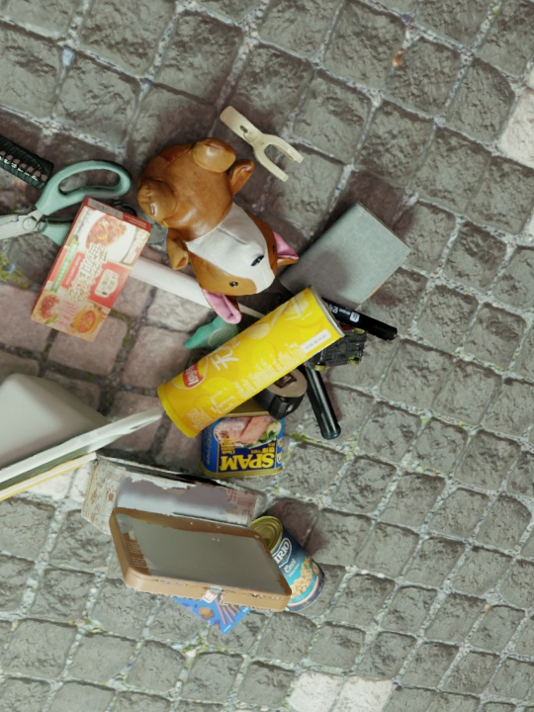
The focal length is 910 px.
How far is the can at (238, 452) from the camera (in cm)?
110.3
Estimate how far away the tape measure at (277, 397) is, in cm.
108.3
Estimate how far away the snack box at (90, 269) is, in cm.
96.9
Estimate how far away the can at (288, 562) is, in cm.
117.9
